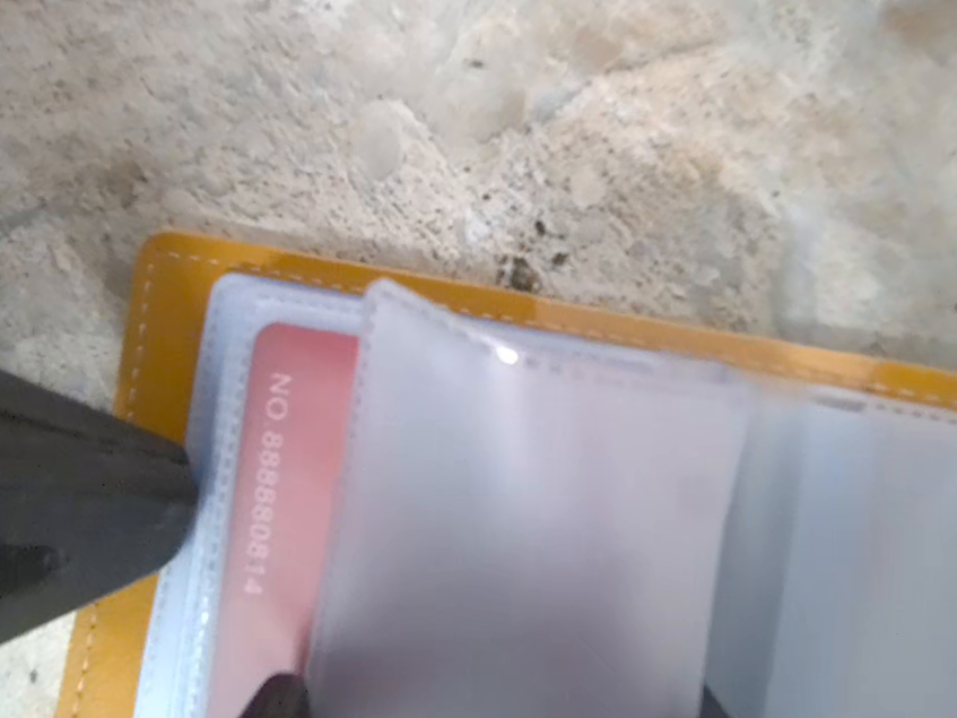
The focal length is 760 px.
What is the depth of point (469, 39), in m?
0.11
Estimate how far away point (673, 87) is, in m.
0.11
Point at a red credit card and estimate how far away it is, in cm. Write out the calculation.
Pixel: (294, 437)
Opposite edges: (228, 539), (326, 555)
Span in pixels = sqrt((326 - 228)**2 + (555 - 539)**2) = 99 px
Real span ~ 1.3 cm
Depth = focal length * real span / span in pixels = 760 * 1.3 / 99 = 10.0 cm
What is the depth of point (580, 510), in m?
0.09
